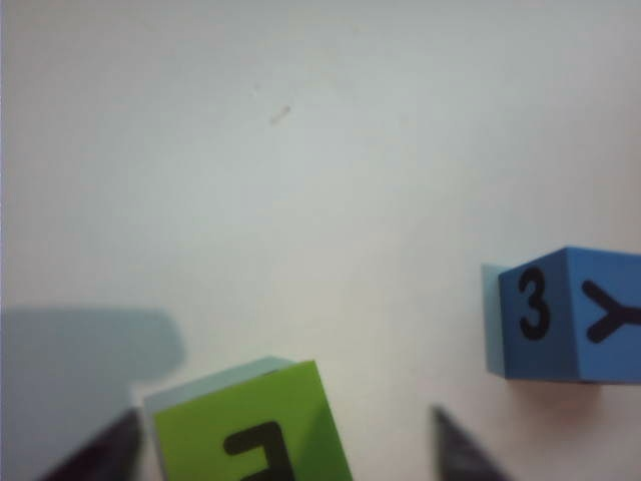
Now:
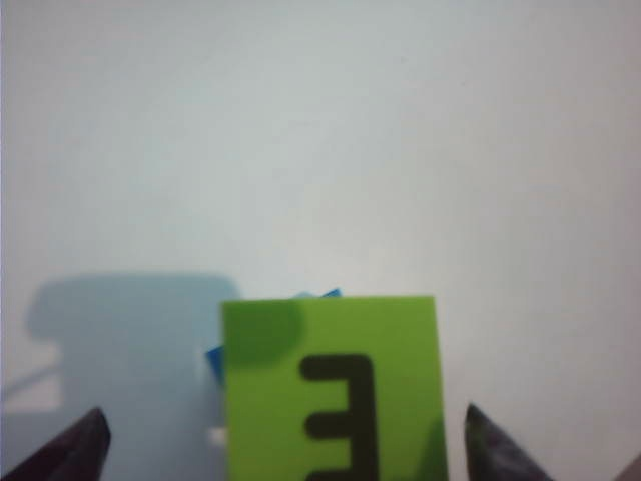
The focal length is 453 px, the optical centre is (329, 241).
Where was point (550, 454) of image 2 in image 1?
out of view
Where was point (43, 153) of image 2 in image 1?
[383, 124]
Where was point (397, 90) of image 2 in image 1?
out of view
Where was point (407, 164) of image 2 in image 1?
out of view
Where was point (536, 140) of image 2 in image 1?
out of view
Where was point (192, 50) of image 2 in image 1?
[501, 72]
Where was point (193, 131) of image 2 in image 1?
[497, 134]
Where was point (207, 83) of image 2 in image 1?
[510, 100]
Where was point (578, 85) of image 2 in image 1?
out of view
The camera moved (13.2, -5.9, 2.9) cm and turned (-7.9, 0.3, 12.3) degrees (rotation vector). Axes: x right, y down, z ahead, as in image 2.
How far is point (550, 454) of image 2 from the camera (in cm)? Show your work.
Same point in image 1: out of view, so can't triangulate
Depth ≈ 20.4 cm
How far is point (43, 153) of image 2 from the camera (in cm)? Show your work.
Same point in image 1: (383, 124)
Lens distortion: small
With the camera's turn undone = (383, 124) rotated by (7.9, -0.3, -12.3) degrees = (349, 46)
Shift in x = 349 - 43 = 306 px
Pixels from centre = 349 - 329 = 20 px
Depth = (focal length * move right - pixels from centre * move ahead) / shift = (453 * 13.2 - 20 * 2.9) / 306 = (5979.6 - 58) / 306 = 5921.6 / 306 = 19.4 cm
